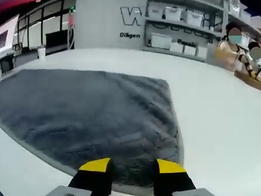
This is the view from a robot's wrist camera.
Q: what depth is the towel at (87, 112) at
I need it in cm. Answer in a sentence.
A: It's roughly 19.5 centimeters from the lens.
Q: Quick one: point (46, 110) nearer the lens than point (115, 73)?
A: Yes
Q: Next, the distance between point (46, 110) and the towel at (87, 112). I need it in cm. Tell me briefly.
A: Approximately 8.6 centimeters.
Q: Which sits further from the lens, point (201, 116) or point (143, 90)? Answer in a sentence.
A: The farther one is point (143, 90).
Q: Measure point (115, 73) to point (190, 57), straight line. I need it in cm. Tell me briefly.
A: Roughly 221.1 centimeters in a straight line.
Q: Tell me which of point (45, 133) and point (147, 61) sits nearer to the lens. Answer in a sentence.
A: I'd say point (45, 133).
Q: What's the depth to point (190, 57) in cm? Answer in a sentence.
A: Its depth is about 209.3 centimeters.
